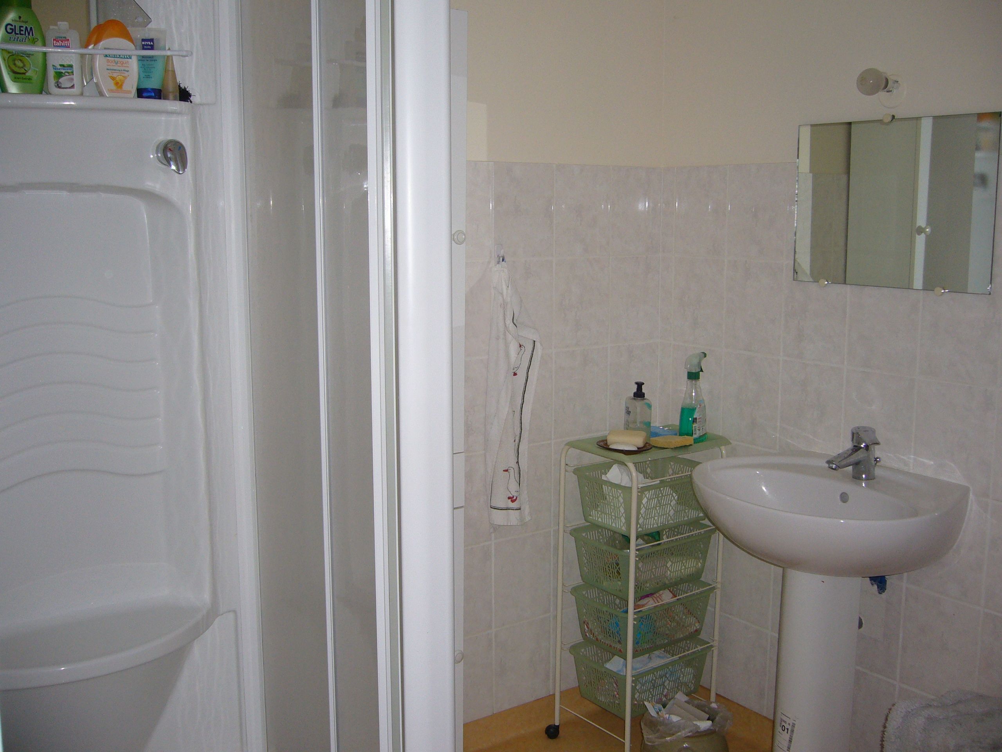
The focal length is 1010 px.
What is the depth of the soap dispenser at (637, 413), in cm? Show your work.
Opposite edges: (640, 381), (636, 430)
Real size ≈ 12.8 cm
Size in pixels = √((640 - 636)² + (430 - 381)²) = 49 px
Depth = focal length × real size / size in pixels = 1010 × 12.8 / 49 = 263.8 cm
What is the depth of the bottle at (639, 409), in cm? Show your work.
Opposite edges: (640, 381), (636, 430)
Real size ≈ 12.8 cm
Size in pixels = √((640 - 636)² + (430 - 381)²) = 49 px
Depth = focal length × real size / size in pixels = 1010 × 12.8 / 49 = 263.8 cm
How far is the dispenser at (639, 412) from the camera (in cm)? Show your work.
Opposite edges: (639, 381), (637, 430)
Real size ≈ 12.8 cm
Size in pixels = √((639 - 637)² + (430 - 381)²) = 49 px
Depth = focal length × real size / size in pixels = 1010 × 12.8 / 49 = 263.8 cm
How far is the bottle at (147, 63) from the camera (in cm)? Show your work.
Opposite edges: (148, 28), (155, 98)
Real size ≈ 13.7 cm
Size in pixels = √((155 - 148)² + (98 - 28)²) = 70 px
Depth = focal length × real size / size in pixels = 1010 × 13.7 / 70 = 197.7 cm
